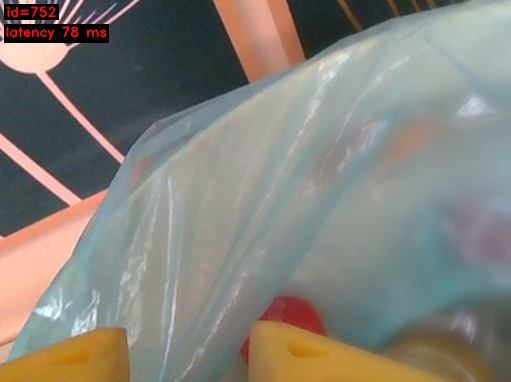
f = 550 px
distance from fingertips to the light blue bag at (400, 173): 4.6 inches
